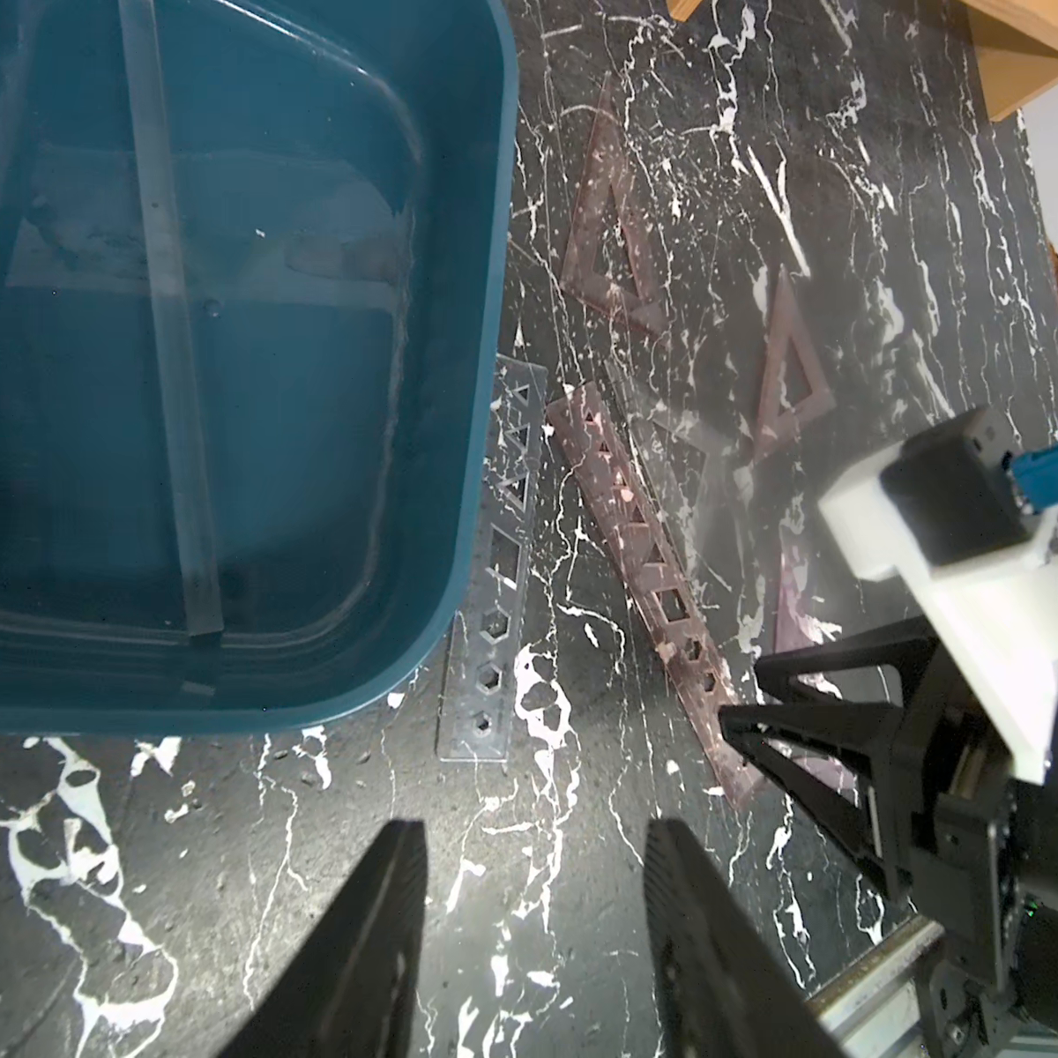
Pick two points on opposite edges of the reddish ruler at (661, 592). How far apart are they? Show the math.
Actual span ≈ 20.7 cm
Edges: (567, 398), (755, 786)
Span in pixels = √((755 − 567)² + (786 − 398)²) = 431 px
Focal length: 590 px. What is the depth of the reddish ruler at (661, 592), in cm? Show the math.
Distance from the camera = focal length × actual span / span in pixels = 590 × 20.7 / 431 = 28.3 cm
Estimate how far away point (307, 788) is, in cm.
20.8
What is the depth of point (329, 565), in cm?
21.6
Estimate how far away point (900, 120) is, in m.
0.44
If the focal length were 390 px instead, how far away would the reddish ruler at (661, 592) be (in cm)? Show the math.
Distance from the camera = focal length × actual span / span in pixels = 390 × 20.7 / 431 = 18.7 cm
